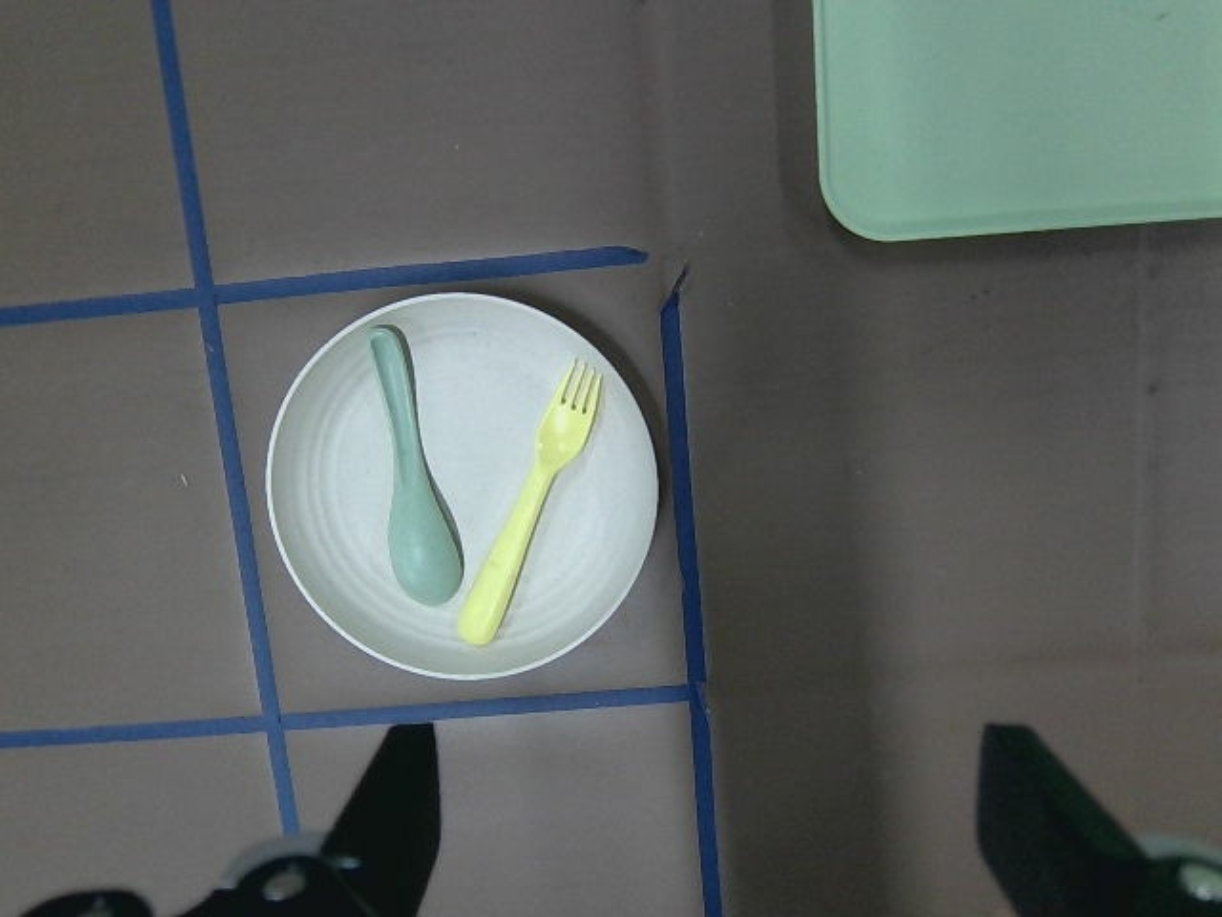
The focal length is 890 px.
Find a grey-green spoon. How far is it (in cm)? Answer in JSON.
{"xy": [413, 499], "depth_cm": 47.3}
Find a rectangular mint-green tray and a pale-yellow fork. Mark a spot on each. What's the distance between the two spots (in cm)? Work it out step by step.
Rectangular mint-green tray: pixel (1012, 115), depth ≈ 44.3 cm
Pale-yellow fork: pixel (531, 503), depth ≈ 47.1 cm
Offset across the image ≈ 31.0 cm
Depth offset = 47.1 − 44.3 = 2.8 cm
Straight-line distance = √(offset across the image² + depth offset²) = √(31.0² + 2.8²) = 31.1 cm
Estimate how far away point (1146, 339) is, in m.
0.461
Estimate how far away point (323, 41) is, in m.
0.445
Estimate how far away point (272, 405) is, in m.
0.481
